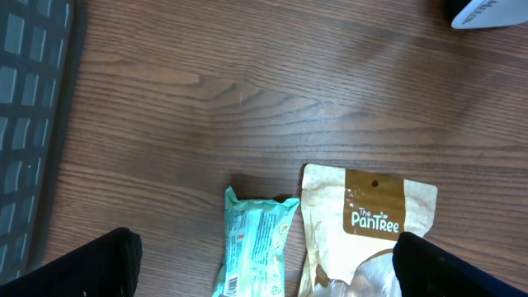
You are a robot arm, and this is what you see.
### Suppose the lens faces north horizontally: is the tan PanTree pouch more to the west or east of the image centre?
East.

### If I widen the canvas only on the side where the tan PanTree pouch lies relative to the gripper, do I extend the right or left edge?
Right.

